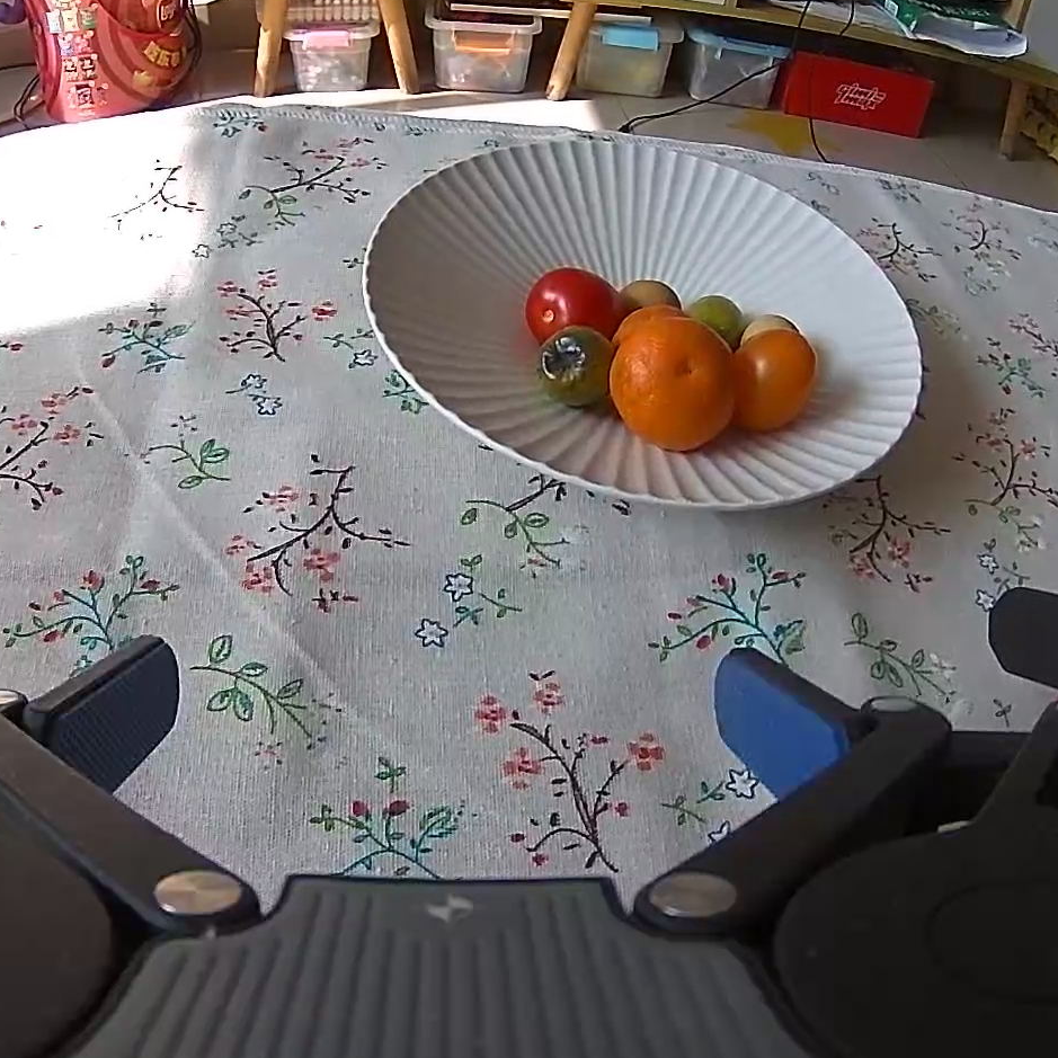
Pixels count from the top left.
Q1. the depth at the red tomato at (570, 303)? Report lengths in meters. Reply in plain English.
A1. The camera sees the red tomato at (570, 303) at a depth of 0.297 meters.

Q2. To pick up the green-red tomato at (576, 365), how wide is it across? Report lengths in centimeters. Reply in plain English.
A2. To grasp the green-red tomato at (576, 365), the gripper must open about 2.3 centimeters.

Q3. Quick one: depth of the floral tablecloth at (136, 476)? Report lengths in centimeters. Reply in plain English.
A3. In this image, the depth of the floral tablecloth at (136, 476) is roughly 27.8 centimeters.

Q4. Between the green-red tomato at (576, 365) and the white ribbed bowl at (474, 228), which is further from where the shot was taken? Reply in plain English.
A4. Between the white ribbed bowl at (474, 228) and the green-red tomato at (576, 365), the greater distance from the camera belongs to the white ribbed bowl.

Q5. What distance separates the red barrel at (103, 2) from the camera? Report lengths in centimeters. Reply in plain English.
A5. The red barrel at (103, 2) sits 100.9 centimeters from the camera.

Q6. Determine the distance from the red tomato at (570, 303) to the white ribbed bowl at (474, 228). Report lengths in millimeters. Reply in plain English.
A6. Straight-line distance, the red tomato at (570, 303) to the white ribbed bowl at (474, 228): 63 millimeters.

